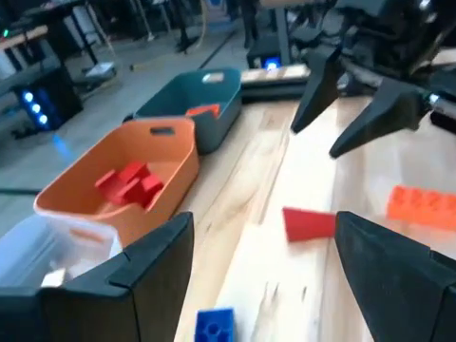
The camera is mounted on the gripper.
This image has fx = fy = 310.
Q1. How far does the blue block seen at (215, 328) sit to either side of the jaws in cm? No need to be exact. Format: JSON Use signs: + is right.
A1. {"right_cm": -3}

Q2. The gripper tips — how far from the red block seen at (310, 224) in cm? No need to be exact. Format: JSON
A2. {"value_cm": 23}

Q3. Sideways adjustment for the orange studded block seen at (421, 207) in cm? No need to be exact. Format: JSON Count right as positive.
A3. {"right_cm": 18}

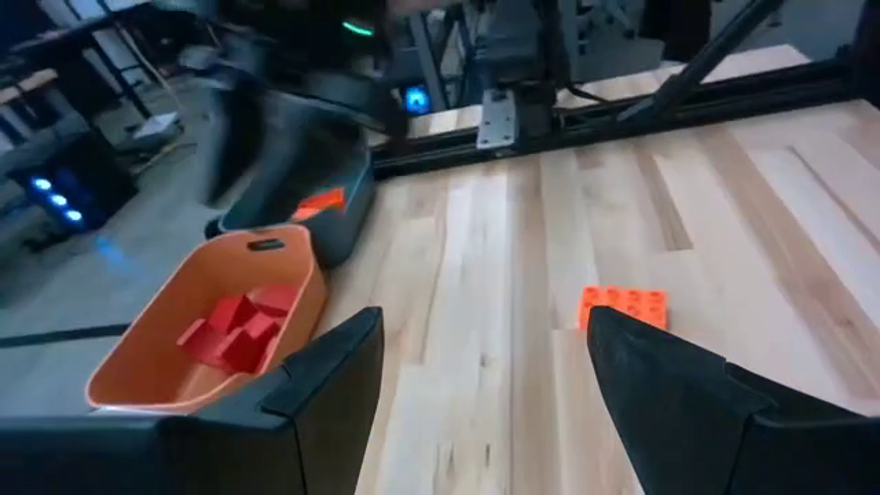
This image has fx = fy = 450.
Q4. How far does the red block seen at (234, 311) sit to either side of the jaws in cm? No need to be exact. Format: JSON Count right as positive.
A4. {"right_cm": -23}

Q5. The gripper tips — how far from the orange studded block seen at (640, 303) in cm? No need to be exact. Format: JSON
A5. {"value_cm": 28}

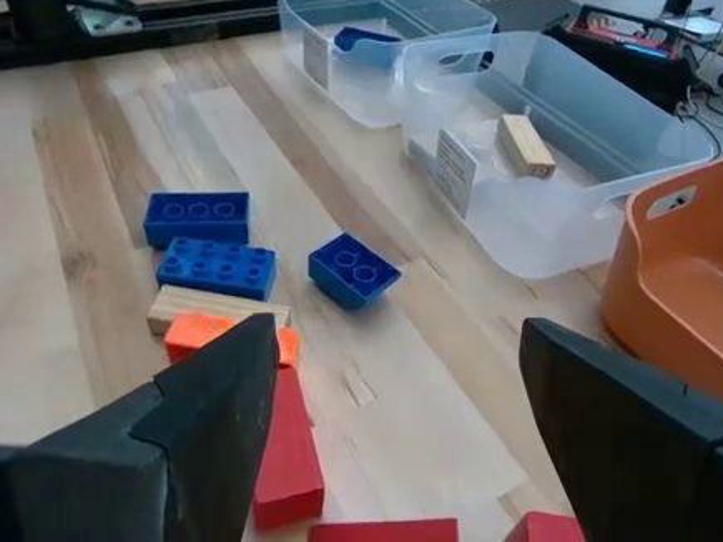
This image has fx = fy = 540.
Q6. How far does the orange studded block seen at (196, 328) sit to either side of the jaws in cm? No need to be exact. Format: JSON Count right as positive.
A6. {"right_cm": -9}

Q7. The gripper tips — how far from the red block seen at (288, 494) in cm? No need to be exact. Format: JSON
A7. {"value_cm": 14}

